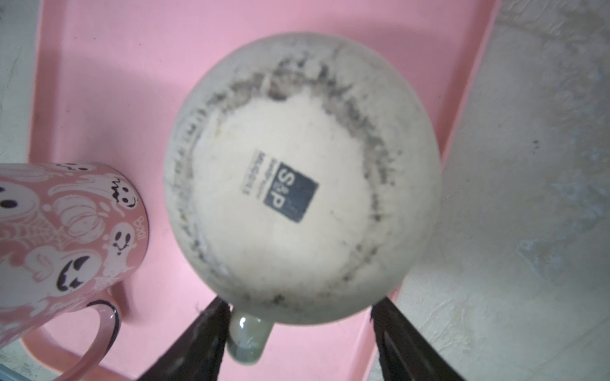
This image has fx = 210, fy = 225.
**Question:** Please compute the straight-line distance between the spot at <503, 259> and the cream speckled mug located at <303, 177>. Measure in inches.
**Answer:** 6.1

**Question:** the cream speckled mug located at <303, 177> vs the spot at <169, 311>, which is further away
**Answer:** spot at <169, 311>

**Question:** Give me the depth of the spot at <110, 231>. Measure in inches.
**Answer:** 5.2

**Question:** How far from the camera would you say the spot at <89, 319> is (inches)?
**Answer:** 6.9

**Question:** What's the depth of the spot at <503, 259> in this frame (inches)?
**Answer:** 5.2

**Question:** Where along the depth axis is the spot at <123, 287>, counting from the camera (inches)?
**Answer:** 6.6

**Question:** Can you tell how far the spot at <157, 253> is from the camera (inches)?
**Answer:** 6.3

